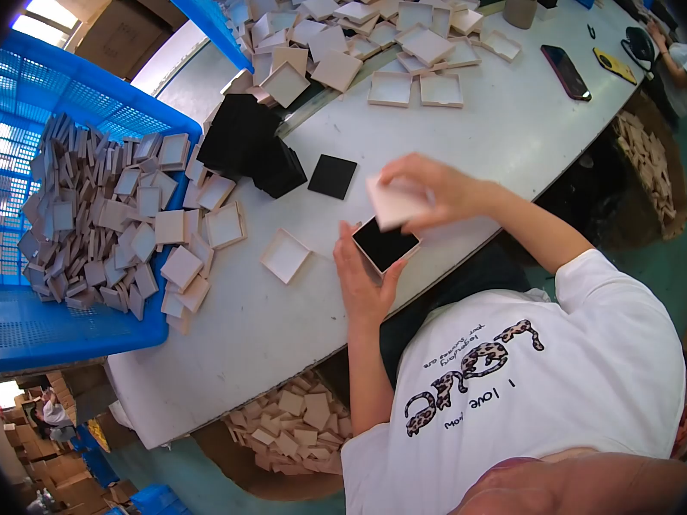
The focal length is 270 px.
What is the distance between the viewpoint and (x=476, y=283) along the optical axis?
49.9 cm

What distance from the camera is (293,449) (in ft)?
2.419

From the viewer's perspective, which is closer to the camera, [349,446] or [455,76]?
[349,446]

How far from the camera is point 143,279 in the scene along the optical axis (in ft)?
1.725

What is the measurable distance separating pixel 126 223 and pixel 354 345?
0.627 m

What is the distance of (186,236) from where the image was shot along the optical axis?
20.72 inches

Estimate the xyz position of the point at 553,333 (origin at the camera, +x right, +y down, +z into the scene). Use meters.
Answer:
(0.217, 0.079, 0.203)

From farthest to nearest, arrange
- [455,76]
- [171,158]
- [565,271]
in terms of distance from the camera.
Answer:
[171,158] → [455,76] → [565,271]

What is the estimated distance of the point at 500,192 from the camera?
0.307 m

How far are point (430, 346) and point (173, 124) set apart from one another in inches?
28.60

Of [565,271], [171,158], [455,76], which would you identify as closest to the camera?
[565,271]

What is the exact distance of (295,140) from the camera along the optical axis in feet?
1.585

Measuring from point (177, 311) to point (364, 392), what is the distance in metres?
0.438

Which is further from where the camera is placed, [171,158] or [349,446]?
[171,158]

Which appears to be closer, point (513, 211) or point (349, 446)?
point (513, 211)

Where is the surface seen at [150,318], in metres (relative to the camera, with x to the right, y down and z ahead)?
(-0.505, 0.158, 0.545)

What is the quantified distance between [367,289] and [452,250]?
16.5 cm

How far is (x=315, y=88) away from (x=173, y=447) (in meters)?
2.533

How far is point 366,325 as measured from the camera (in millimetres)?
389

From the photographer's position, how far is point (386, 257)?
388mm

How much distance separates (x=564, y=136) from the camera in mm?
351

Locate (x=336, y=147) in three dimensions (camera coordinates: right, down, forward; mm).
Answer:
(-13, -204, 462)

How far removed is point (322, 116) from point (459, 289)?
446 mm
